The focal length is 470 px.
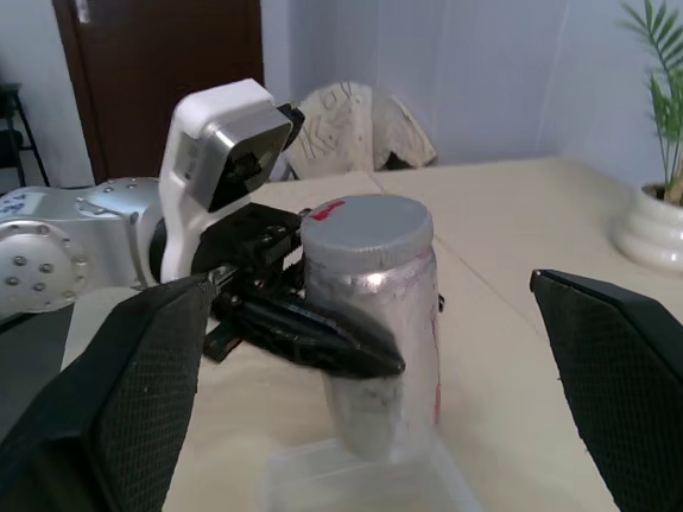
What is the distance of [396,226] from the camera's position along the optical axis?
0.173 meters

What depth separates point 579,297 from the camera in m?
0.086

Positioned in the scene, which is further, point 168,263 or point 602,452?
point 168,263

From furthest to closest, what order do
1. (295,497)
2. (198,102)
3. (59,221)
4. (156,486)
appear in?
(295,497)
(59,221)
(198,102)
(156,486)

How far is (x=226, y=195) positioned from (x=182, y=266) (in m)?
0.038

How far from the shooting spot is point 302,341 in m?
0.165

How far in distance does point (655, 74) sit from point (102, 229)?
56.1cm

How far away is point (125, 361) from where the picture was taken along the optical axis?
2.52 inches

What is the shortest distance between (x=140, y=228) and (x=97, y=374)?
0.535ft

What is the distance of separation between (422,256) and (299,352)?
5.6 centimetres

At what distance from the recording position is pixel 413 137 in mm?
1300

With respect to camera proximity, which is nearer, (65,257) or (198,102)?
(198,102)

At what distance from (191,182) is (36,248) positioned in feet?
0.289

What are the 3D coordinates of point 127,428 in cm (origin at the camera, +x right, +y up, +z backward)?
(-2.9, -2.3, -6.2)

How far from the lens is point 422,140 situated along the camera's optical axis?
1286mm

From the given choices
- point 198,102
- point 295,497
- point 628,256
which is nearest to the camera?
point 198,102

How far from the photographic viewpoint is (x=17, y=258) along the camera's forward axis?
0.204 metres

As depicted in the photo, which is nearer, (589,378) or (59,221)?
(589,378)

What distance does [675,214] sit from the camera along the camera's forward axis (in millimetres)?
484

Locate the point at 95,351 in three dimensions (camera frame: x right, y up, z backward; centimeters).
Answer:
(-3.5, -1.4, -6.7)

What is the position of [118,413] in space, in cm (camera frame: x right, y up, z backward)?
(-2.9, -2.0, -6.0)

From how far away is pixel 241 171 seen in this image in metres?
0.179

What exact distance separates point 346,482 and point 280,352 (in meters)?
0.142
